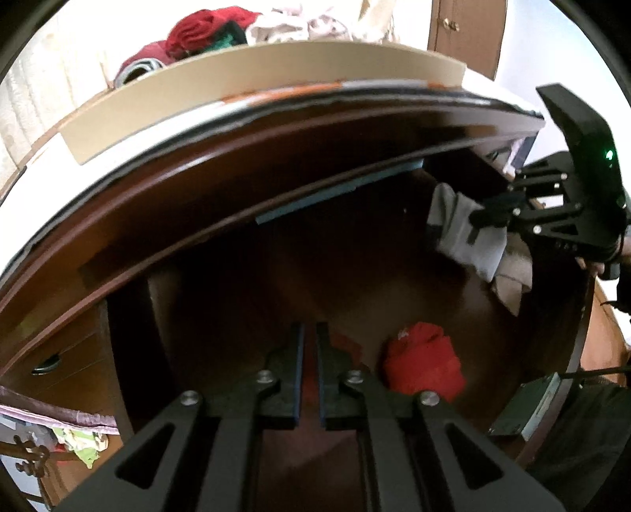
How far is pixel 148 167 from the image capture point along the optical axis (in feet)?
0.23

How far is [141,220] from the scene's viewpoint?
0.268 feet

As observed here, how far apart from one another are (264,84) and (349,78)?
53 mm

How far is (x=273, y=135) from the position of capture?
8.5cm

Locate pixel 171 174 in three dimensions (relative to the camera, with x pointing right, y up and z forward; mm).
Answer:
(-51, 35, 74)

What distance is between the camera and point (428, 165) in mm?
293

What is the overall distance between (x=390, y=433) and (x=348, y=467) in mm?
126

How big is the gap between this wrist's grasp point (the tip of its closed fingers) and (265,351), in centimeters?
6.8

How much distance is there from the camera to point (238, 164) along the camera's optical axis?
89mm

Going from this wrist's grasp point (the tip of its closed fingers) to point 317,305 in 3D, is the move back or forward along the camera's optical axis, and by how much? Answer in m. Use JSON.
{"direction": "forward", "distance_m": 0.071}

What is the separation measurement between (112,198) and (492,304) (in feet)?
0.99

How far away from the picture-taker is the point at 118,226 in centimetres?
7.5

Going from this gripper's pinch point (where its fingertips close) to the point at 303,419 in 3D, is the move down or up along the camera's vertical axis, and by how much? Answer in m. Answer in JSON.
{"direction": "down", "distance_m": 0.074}

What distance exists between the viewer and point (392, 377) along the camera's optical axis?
0.497 ft

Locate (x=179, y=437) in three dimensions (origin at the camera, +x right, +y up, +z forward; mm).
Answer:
(-37, -48, 49)

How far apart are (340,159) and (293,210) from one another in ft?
0.45

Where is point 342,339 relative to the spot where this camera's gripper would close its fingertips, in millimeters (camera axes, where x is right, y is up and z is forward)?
(27, -20, 50)

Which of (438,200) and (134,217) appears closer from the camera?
(134,217)

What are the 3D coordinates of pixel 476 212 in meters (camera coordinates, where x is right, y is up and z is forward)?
(0.144, 0.049, 0.166)

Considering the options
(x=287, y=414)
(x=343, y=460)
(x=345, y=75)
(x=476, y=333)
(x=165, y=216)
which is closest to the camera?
(x=287, y=414)

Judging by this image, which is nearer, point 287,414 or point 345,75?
point 287,414

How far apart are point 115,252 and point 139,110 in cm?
7.4

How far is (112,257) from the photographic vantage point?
0.283 feet

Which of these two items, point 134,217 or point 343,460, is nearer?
point 134,217

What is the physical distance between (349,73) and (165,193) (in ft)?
0.41

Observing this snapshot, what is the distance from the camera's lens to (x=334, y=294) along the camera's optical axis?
8.16 inches

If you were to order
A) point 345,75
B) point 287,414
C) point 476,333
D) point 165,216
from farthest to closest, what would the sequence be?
point 476,333
point 345,75
point 165,216
point 287,414
